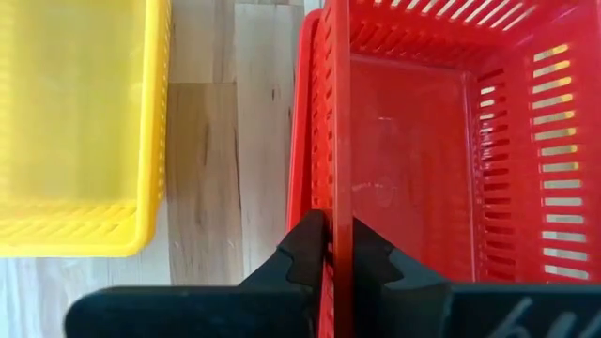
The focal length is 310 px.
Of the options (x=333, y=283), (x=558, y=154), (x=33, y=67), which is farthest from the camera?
(x=33, y=67)

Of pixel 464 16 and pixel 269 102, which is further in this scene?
pixel 269 102

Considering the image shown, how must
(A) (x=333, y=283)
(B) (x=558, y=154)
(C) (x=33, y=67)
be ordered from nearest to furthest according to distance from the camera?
(A) (x=333, y=283)
(B) (x=558, y=154)
(C) (x=33, y=67)

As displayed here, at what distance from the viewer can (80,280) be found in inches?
6.92

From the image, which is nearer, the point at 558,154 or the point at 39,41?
the point at 558,154

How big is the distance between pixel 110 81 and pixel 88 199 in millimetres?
70

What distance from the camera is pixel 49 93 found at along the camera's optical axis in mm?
173

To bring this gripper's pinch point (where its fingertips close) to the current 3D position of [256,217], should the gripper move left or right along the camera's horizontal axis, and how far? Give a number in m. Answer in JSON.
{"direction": "left", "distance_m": 0.039}

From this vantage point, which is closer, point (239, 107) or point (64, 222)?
point (64, 222)

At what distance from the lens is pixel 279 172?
0.635ft

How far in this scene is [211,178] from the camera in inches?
7.37

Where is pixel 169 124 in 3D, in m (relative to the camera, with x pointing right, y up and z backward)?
(-0.081, 0.029, -0.184)

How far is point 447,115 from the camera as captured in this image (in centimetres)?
19.2

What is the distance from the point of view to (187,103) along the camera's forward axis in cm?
18.5

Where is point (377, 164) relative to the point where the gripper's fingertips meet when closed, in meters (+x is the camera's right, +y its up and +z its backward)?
(0.033, 0.023, -0.069)

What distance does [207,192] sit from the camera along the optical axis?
0.613ft

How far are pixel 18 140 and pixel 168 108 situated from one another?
0.083 metres

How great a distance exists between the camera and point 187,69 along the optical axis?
18.5 cm

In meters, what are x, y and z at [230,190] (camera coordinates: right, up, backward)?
(-0.045, -0.011, -0.189)

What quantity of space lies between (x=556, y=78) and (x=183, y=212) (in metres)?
0.216

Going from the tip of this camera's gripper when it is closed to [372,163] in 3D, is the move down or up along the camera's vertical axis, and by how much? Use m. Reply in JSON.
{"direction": "up", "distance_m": 0.024}

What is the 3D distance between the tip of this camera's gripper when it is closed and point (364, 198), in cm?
7.1

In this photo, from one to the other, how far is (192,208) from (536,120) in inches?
7.91

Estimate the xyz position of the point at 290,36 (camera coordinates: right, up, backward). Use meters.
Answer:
(-0.008, 0.087, -0.195)

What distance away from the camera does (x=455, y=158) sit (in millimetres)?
191

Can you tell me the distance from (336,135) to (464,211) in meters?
0.146
